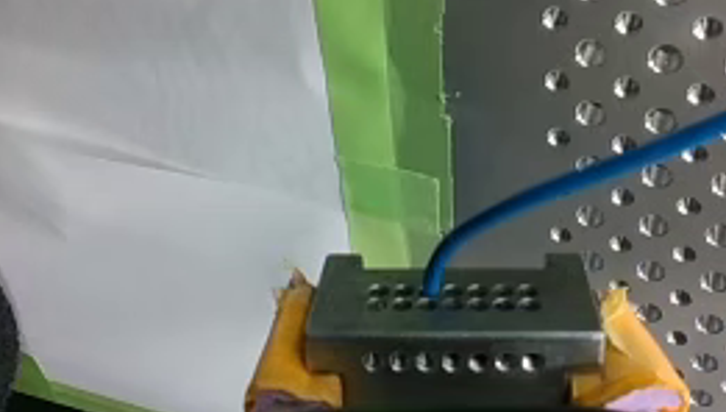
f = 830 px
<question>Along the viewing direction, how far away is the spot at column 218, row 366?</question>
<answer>Approximately 0.445 m.</answer>
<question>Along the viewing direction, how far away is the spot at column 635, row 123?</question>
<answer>Approximately 0.240 m.</answer>
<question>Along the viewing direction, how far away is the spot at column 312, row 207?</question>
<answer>Approximately 0.328 m.</answer>
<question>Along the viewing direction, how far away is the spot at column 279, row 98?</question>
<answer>Approximately 0.299 m.</answer>
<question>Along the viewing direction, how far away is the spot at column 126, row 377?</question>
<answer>Approximately 0.500 m.</answer>
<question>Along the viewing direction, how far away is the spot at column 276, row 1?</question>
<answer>Approximately 0.272 m.</answer>
